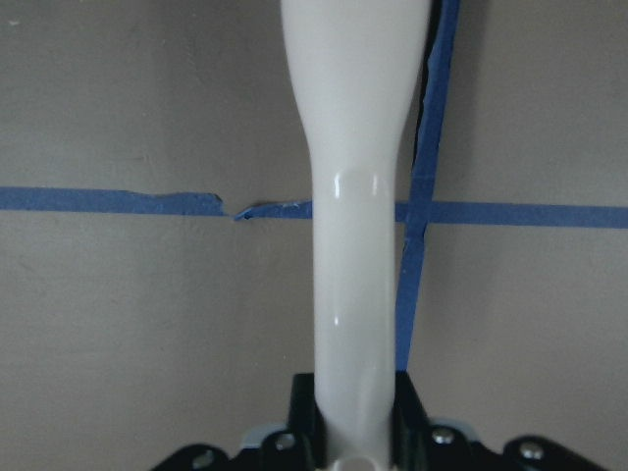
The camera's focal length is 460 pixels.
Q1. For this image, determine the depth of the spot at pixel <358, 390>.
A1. It's about 129 millimeters away.

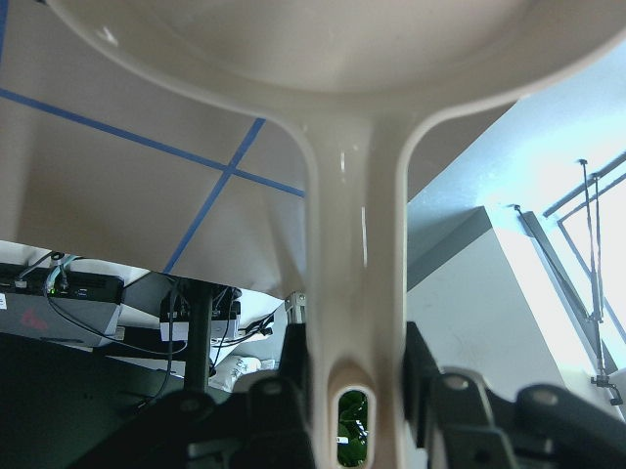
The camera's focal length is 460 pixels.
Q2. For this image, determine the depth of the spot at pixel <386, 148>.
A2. It's about 146 millimeters away.

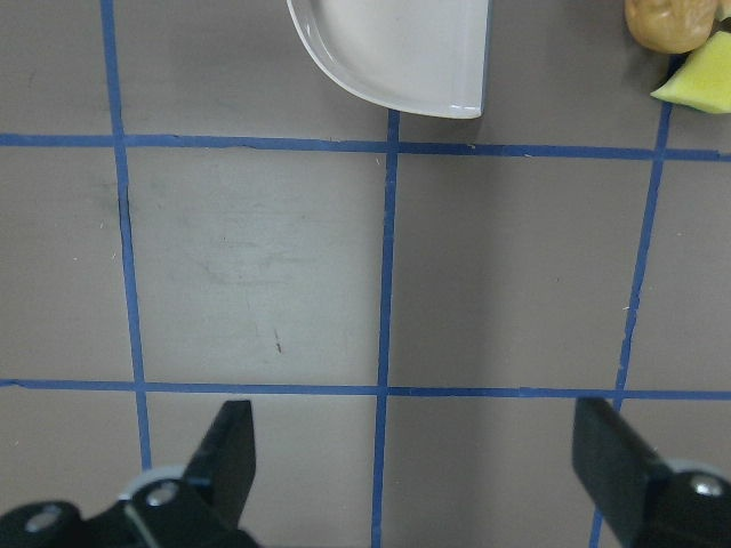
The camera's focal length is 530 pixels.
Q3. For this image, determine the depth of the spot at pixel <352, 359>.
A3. It's about 523 millimeters away.

